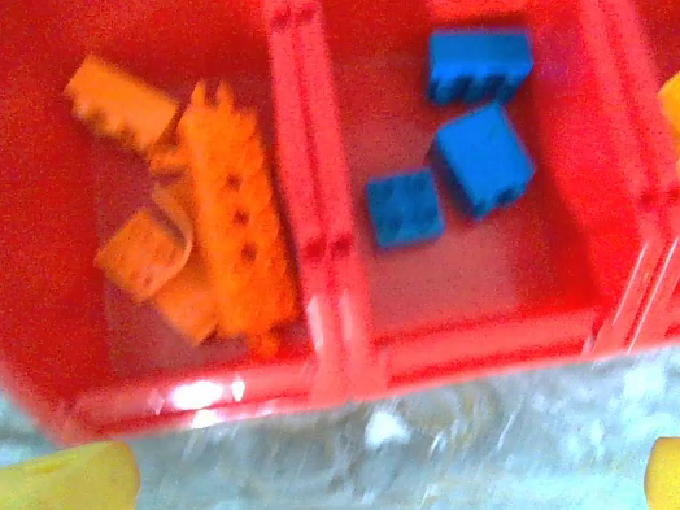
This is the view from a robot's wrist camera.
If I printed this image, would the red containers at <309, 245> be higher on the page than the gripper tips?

Yes.

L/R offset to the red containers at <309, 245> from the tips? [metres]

0.027 m left, roughly.

